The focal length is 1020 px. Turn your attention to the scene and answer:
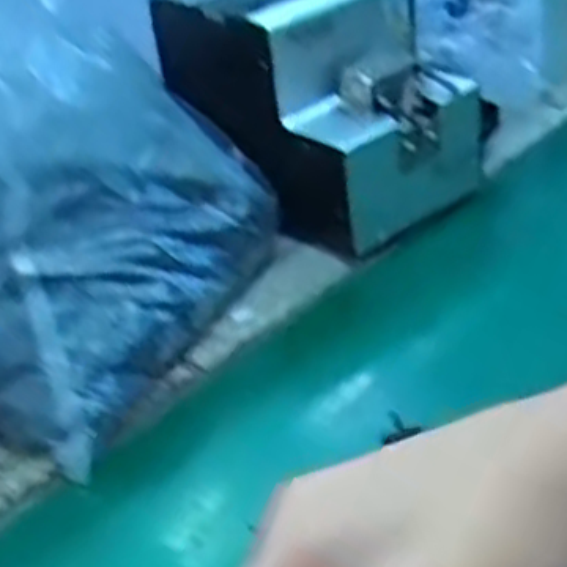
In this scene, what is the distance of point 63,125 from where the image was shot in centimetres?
54.7

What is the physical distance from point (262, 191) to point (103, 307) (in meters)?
0.138

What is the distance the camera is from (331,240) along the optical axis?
637 millimetres

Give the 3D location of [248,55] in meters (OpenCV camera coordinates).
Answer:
(-0.022, -0.141, 0.628)

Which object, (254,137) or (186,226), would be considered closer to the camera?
(186,226)

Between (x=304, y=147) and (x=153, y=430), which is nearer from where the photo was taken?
(x=153, y=430)

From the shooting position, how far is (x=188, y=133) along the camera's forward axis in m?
0.596

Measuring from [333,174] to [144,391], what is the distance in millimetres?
174

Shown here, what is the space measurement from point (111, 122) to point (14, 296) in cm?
11.3

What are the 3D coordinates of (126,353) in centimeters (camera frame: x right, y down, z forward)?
(-7.9, 3.5, 52.5)

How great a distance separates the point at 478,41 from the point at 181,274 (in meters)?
0.406

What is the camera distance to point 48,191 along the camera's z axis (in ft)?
1.813

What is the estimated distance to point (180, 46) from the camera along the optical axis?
684mm

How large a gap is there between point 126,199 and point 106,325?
73mm

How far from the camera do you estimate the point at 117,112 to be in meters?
0.574

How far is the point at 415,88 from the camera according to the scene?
2.064 ft

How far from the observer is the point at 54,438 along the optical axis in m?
0.504

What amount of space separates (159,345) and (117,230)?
6.6 centimetres

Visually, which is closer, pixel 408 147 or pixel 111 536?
pixel 111 536

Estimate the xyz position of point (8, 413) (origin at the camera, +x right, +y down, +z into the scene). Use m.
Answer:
(-0.135, 0.064, 0.512)

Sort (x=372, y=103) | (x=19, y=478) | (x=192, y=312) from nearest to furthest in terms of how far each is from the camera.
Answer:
(x=19, y=478) → (x=192, y=312) → (x=372, y=103)

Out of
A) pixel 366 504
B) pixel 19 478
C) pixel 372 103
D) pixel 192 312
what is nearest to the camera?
pixel 366 504

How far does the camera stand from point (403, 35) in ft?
2.194
